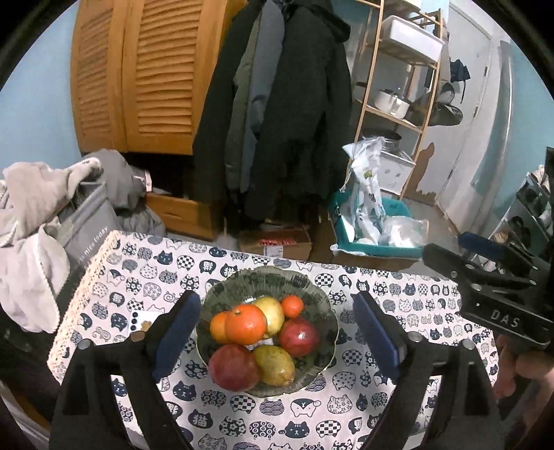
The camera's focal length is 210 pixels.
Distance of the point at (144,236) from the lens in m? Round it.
0.46m.
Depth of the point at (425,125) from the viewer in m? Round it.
0.63m.
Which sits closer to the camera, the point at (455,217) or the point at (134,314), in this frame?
The point at (134,314).
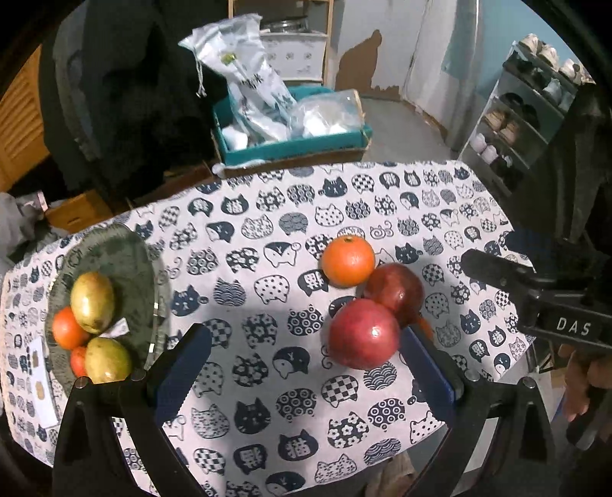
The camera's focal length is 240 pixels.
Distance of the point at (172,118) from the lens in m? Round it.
0.44m.
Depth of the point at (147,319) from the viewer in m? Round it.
0.23m.
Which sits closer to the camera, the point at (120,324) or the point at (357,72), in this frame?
The point at (120,324).
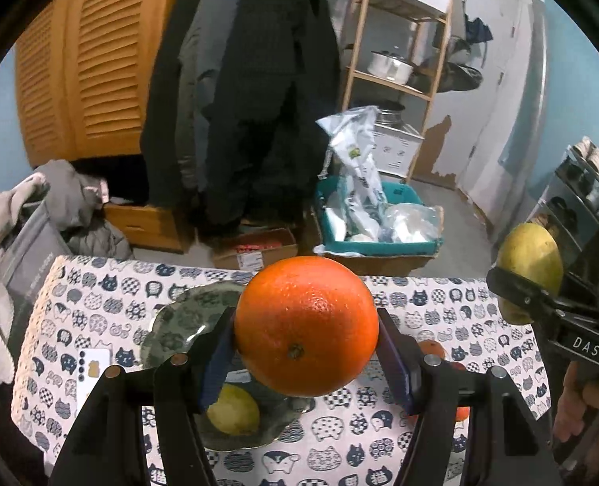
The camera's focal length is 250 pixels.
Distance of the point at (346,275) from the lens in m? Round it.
0.10m.
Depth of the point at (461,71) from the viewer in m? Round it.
0.55m.
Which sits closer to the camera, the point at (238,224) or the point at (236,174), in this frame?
The point at (236,174).
